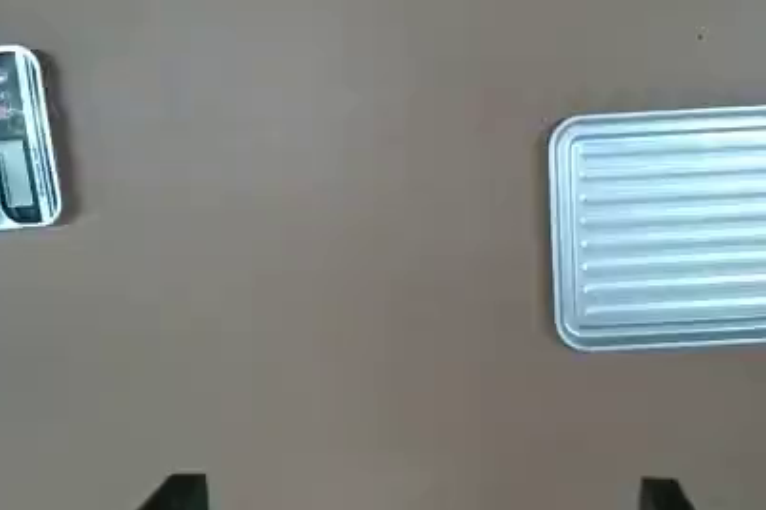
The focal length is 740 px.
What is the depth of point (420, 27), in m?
0.604
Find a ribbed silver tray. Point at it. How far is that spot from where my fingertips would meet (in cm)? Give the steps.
Where the fingertips would meet: at (429, 489), depth: about 15.6 cm
Ribbed silver tray: at (707, 225), depth: about 62.3 cm
Forward = object depth - fingertip depth = 62.3 - 15.6 = 46.7 cm
Right of the fingertips: about 21.0 cm
Down from the fingertips: about -7.2 cm
Distance = sqrt(forward^2 + right^2 + down^2) = sqrt(46.7^2 + 21.0^2 + (-7.2)^2) = 51.7 cm
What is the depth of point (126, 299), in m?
0.640
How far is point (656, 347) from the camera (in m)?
0.641
